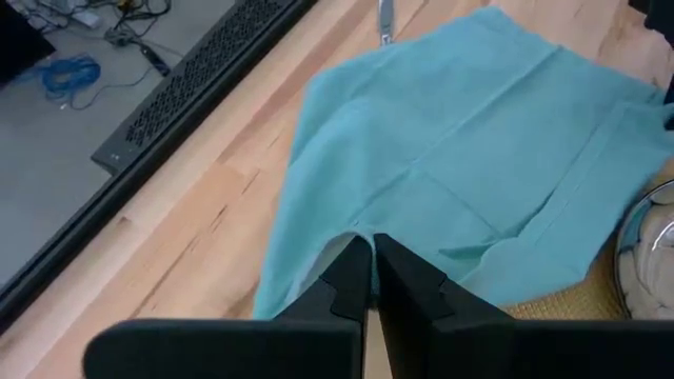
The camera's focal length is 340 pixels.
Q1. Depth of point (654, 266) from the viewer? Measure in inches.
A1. I'd estimate 10.0 inches.

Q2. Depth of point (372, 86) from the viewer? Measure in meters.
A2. Approximately 0.351 meters.

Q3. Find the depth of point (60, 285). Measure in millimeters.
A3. Somewhere near 329 millimeters.

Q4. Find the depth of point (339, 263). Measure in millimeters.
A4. Somewhere near 83 millimeters.

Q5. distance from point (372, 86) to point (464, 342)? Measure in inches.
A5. Approximately 13.1 inches.

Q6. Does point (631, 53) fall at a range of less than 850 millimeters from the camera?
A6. yes

